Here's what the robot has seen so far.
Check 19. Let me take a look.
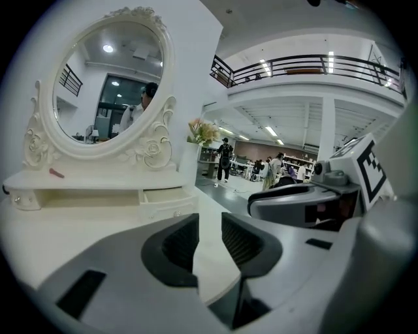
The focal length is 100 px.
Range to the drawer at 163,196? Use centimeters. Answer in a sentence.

That's 33.1 centimetres.

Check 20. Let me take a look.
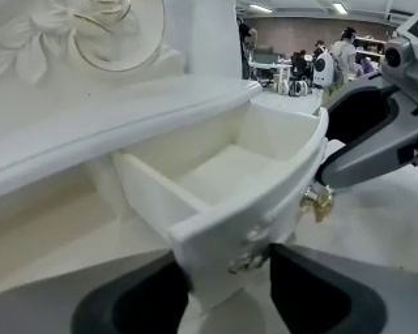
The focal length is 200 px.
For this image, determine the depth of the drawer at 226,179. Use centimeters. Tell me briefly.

15.5 centimetres, roughly.

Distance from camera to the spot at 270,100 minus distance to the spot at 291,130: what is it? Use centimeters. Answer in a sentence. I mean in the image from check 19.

My estimate is -149.4 centimetres.

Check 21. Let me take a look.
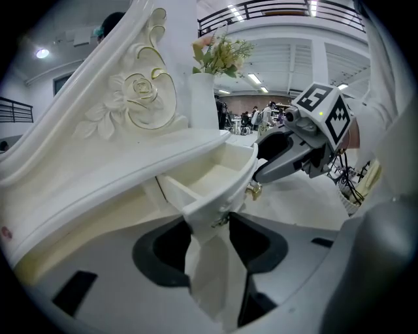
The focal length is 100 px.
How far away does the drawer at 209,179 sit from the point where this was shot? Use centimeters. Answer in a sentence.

It's roughly 15.8 centimetres from the lens.

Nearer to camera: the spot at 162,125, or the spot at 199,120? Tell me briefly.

The spot at 162,125, by the look of it.

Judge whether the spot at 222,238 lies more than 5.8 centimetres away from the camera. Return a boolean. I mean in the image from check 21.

true

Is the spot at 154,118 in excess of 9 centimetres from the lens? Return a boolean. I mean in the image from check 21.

true

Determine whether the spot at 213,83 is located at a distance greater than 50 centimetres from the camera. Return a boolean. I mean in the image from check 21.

false

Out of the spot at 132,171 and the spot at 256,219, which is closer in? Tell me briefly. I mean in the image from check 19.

The spot at 256,219, it seems.

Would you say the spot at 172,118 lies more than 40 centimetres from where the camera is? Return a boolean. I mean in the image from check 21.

false

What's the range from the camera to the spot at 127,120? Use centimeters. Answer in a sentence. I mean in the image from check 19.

I'd say 29.3 centimetres.

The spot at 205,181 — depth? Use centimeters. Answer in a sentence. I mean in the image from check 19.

It's 299.3 centimetres away.

